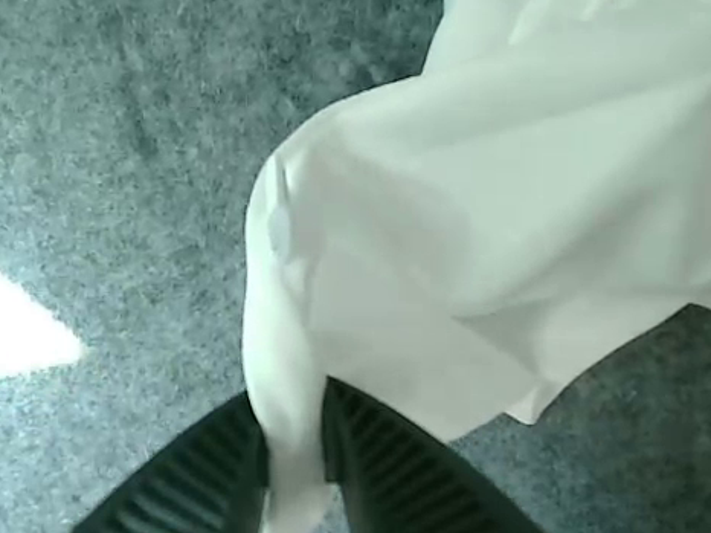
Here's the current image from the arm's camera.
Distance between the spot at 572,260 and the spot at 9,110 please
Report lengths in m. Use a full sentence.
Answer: The distance from the spot at 572,260 to the spot at 9,110 is 0.145m.
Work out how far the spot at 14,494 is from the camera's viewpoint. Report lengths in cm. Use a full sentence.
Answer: Along the camera's viewing axis, the spot at 14,494 is 20.6cm out.
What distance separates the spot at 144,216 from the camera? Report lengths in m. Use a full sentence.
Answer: The spot at 144,216 lies at roughly 0.181m from the camera.
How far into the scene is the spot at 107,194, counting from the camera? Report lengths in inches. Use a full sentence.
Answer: Relative to the camera, the spot at 107,194 sits at a depth of 7.1in.
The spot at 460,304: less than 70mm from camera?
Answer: No.
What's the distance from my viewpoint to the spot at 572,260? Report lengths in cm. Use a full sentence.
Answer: Relative to the camera, the spot at 572,260 sits at a depth of 14.5cm.
